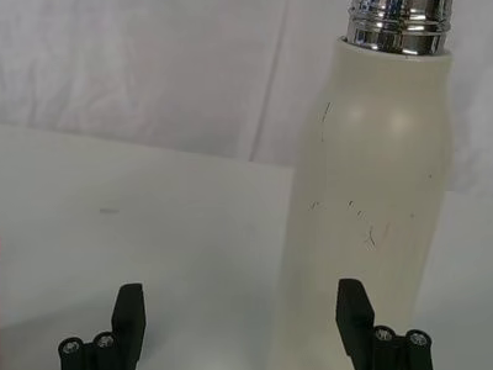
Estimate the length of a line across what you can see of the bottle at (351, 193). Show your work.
Real span: about 6.3 cm
Edge pixels: (294, 182), (437, 212)
Apparent span = sqrt((437 - 294)^2 + (212 - 182)^2) = 146 px
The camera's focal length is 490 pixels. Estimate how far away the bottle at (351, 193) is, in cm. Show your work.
Depth = focal length * real span / apparent span = 490 * 6.3 / 146 = 21.1 cm
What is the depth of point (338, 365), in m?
0.225
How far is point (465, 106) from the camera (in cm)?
57.8
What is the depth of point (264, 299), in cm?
35.7
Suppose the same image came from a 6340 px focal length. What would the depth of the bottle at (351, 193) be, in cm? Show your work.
Depth = focal length * real span / apparent span = 6340 * 6.3 / 146 = 273.6 cm
